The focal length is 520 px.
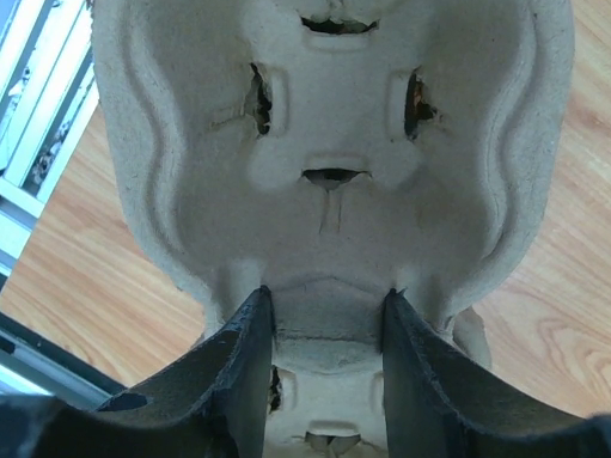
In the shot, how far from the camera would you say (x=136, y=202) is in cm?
13.1

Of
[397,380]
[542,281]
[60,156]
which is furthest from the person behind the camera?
[60,156]

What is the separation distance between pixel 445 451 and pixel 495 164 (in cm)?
7.3

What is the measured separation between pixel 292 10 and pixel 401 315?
84 mm

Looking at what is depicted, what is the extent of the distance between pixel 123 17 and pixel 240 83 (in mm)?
40

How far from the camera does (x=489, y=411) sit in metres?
0.067

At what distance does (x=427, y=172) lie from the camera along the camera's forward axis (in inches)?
5.99

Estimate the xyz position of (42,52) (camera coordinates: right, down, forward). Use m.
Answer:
(-0.133, -0.089, 0.269)

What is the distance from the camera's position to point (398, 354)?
111mm

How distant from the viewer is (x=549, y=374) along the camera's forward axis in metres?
0.251

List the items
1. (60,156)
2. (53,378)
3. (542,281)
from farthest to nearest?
(53,378), (60,156), (542,281)

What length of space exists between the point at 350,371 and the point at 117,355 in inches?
6.83

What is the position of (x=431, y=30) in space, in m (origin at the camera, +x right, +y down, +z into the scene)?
(0.034, -0.053, 0.137)

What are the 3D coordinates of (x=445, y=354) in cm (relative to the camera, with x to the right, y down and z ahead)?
(2.6, 2.4, 9.5)

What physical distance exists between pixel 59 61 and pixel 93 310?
121 millimetres

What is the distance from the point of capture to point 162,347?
10.73 inches

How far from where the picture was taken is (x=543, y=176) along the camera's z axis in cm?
11.9

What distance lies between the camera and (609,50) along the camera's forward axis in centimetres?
19.3

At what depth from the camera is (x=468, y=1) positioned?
0.119m

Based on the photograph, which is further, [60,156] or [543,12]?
[60,156]

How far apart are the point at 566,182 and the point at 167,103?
0.170 meters

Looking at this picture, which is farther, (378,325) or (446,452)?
(378,325)

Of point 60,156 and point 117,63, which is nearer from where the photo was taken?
point 117,63
